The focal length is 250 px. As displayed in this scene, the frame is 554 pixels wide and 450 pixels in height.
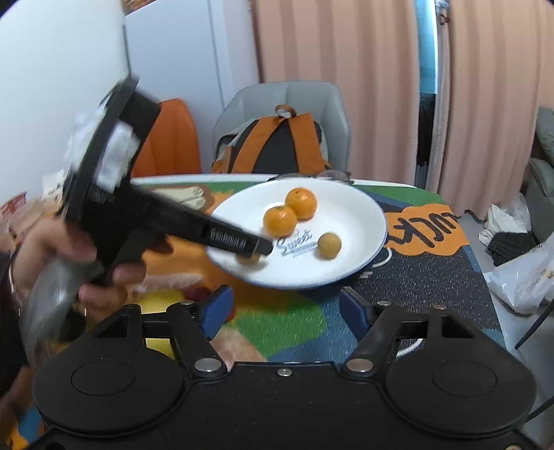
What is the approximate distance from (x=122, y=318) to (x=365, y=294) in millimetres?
216

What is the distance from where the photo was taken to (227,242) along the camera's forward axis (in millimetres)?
172

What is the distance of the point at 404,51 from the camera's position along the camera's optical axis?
1.03m

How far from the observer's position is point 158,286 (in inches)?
9.40

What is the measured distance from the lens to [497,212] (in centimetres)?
130.8

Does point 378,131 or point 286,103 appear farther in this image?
point 378,131

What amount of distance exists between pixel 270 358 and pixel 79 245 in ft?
0.54

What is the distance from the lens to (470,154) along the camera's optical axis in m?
1.24

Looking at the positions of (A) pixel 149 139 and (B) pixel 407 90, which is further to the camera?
(B) pixel 407 90

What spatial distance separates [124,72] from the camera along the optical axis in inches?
36.69

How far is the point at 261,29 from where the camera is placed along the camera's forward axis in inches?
44.37

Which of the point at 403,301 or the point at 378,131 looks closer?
the point at 403,301

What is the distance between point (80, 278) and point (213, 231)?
0.327ft

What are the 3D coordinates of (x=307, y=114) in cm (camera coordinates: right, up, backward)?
(6.9, 33.1, -70.5)

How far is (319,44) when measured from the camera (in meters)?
1.14

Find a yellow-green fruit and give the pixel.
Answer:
(158, 301)

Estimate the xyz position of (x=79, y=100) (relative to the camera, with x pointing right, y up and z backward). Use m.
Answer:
(-0.858, 0.533, -0.725)

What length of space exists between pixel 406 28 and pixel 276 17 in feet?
2.33
